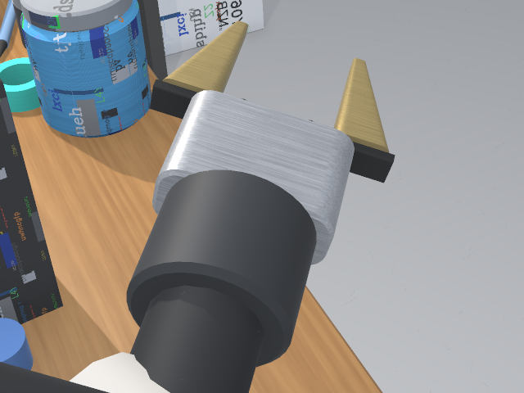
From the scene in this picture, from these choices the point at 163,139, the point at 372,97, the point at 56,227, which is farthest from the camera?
the point at 163,139

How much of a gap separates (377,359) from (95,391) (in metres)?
1.312

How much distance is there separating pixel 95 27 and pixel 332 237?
29.3cm

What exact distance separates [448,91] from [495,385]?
34.12 inches

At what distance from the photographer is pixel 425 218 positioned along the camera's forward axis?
73.35 inches

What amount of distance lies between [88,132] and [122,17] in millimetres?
89

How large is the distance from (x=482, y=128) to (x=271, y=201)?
1.768m

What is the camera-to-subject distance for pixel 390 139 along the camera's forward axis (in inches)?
81.40

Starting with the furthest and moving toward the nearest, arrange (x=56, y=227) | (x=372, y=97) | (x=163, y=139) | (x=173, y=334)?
1. (x=163, y=139)
2. (x=56, y=227)
3. (x=372, y=97)
4. (x=173, y=334)

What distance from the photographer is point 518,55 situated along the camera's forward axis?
2.306 metres

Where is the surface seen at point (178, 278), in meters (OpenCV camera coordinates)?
(-0.033, 0.032, 0.368)

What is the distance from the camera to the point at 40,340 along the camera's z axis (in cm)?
54.4

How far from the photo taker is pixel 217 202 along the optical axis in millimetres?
385

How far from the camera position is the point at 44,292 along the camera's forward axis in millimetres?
547

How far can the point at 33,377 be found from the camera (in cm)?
31.1

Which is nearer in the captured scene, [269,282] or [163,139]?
[269,282]

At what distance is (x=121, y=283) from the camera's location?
1.892ft

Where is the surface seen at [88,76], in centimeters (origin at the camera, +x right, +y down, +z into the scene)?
(-12.2, -8.4, 65.5)

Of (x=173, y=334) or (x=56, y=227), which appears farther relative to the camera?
(x=56, y=227)

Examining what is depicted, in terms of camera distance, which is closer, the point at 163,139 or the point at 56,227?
the point at 56,227

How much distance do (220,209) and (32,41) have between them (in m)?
0.323

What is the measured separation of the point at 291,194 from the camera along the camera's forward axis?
0.415 m

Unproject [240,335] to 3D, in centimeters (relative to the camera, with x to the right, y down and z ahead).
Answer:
(-0.8, 5.4, 36.3)
